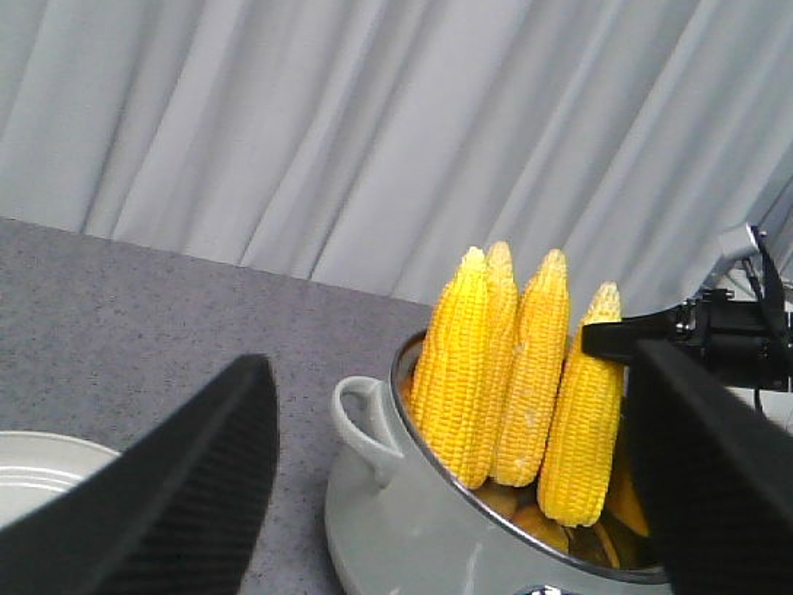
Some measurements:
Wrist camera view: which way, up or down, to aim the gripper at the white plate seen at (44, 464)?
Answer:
down
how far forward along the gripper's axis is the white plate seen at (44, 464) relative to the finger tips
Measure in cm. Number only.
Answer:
26
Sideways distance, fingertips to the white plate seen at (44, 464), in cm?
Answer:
24 left
